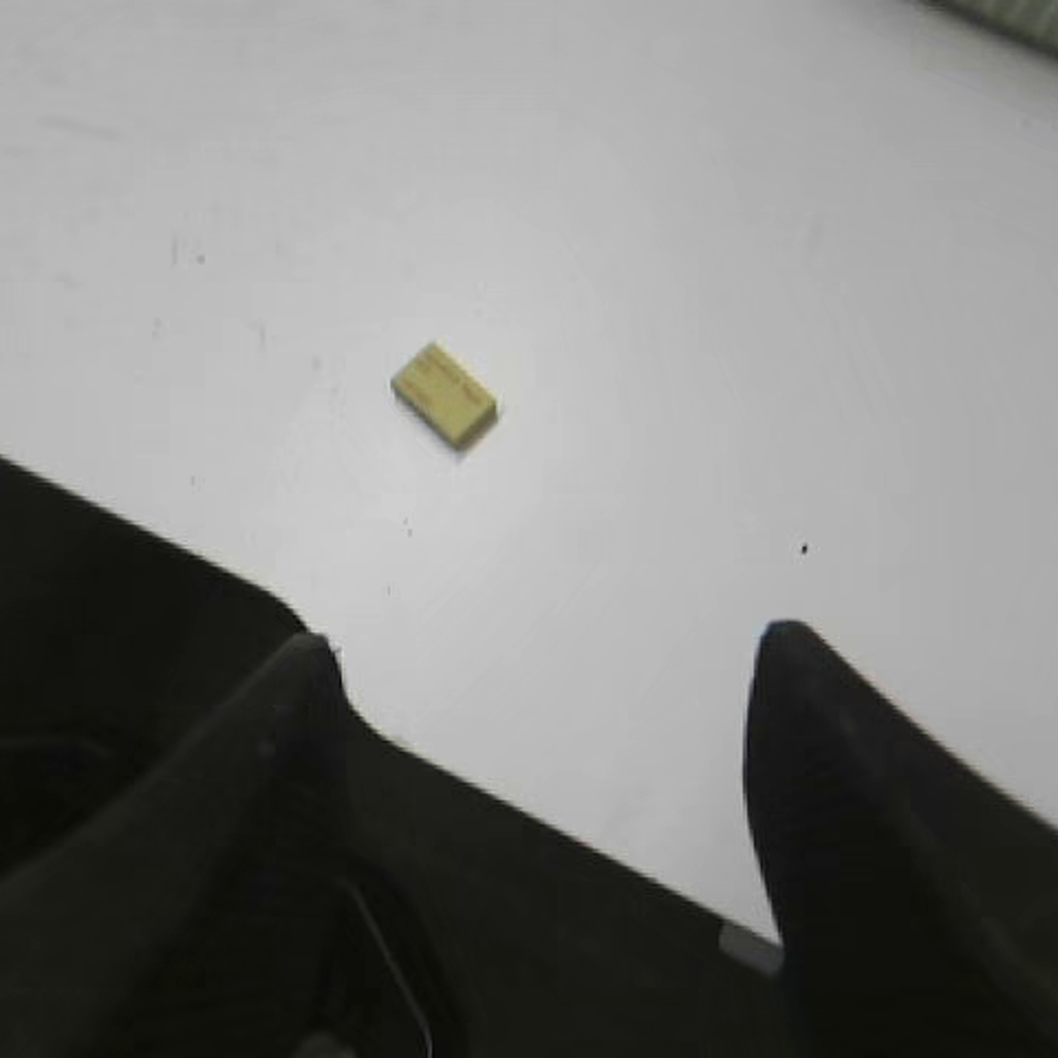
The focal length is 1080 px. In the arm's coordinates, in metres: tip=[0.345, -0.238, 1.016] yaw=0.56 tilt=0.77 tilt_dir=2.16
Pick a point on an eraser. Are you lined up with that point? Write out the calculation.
Eraser: at (444, 395)
Going straight down, the gripper lands at: (557, 817)
Gap right in the image ≈ -0.037 m
Gap up in the image ≈ 0.137 m
Image right, in the arm's axes = (cos(yaw), sin(yaw)) = (cos(0.56), sin(0.56)) = (0.847, 0.531)
Image up, in the arm's axes = (-sin(yaw), cos(yaw)) = (-0.531, 0.847)
Move = gap right · image right + gap up · image up = -0.037 · (0.847, 0.531) + 0.137 · (-0.531, 0.847) = (-0.104, 0.096) m
New position = tip + move = (0.345, -0.238) + (-0.104, 0.096) = (0.241, -0.142) m
Distance to move = √((-0.104)² + 0.096²) = 0.142 m
Lined up (within 0.02 m)? 0.142 ≥ 0.02, so no
